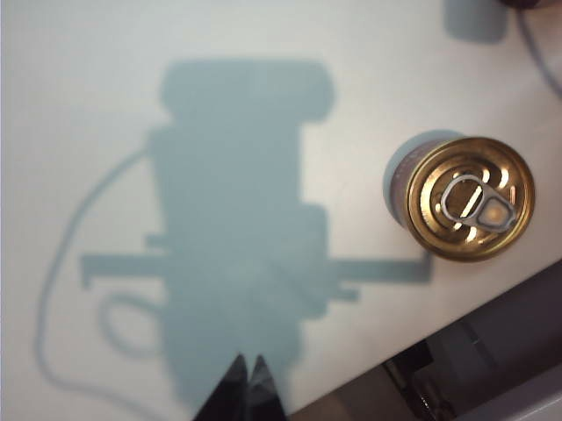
The surface at (113, 188) appears at a camera distance of 216 millimeters.
The camera's distance to the surface at (149, 98) comes out to 206 millimeters.
From the lens, the can near (470, 197) is about 173 millimeters away.
Measured from the camera, the surface at (452, 369) is 507 millimeters away.
From where the picture was taken, the surface at (234, 188) is about 212 millimeters away.
